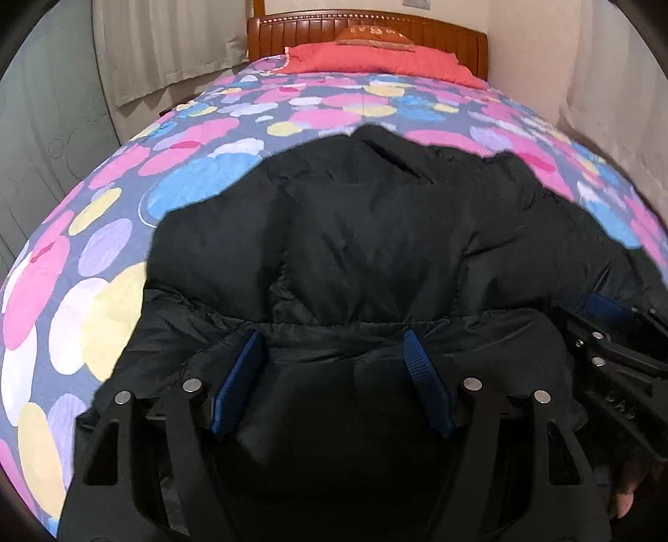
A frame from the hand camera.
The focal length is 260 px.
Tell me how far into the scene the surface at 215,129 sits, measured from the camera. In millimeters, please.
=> 377
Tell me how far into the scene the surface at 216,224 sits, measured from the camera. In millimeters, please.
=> 125
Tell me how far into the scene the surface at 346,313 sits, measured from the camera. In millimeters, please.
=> 115
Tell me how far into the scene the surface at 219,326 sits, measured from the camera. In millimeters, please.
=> 112
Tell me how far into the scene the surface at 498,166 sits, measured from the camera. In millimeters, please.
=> 204
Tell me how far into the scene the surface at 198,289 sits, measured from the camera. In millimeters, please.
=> 116
